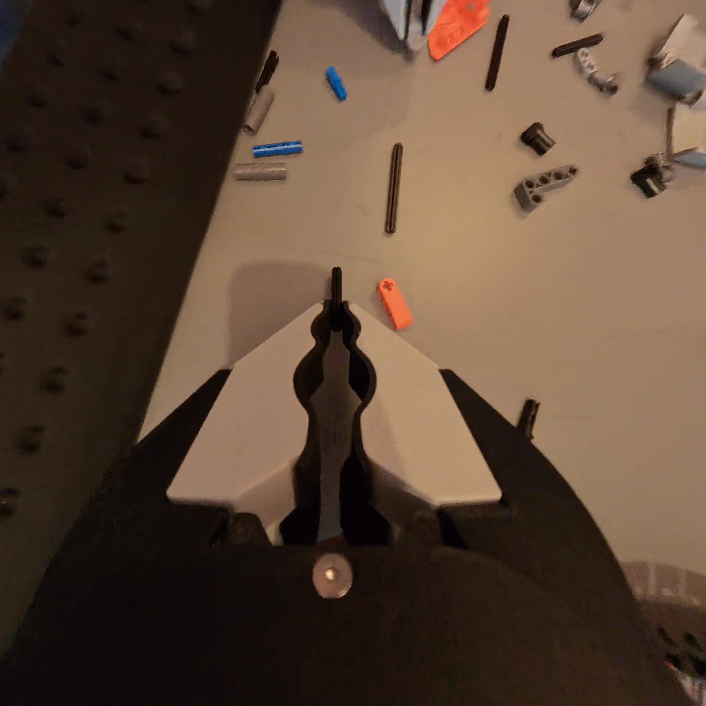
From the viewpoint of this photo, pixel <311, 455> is 73 mm away.
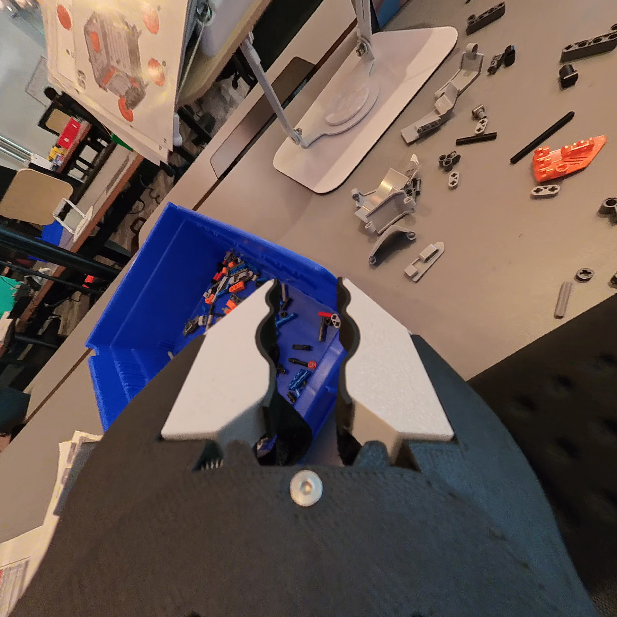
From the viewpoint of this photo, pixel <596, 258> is 163 mm away.
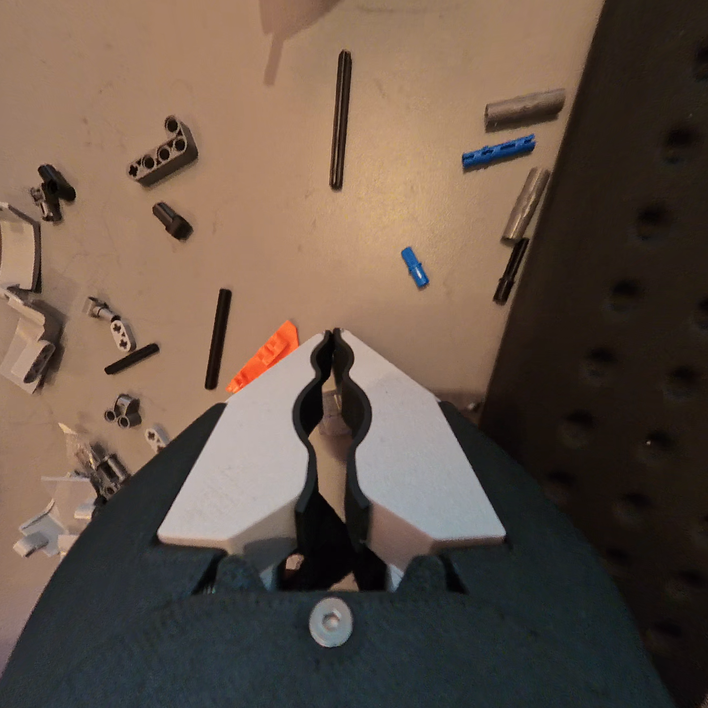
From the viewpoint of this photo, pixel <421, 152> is 144 mm away.
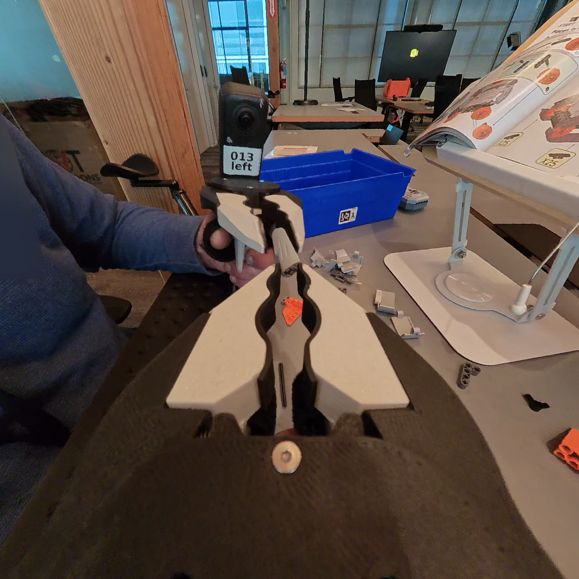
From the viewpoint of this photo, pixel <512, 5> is 4858 mm away.
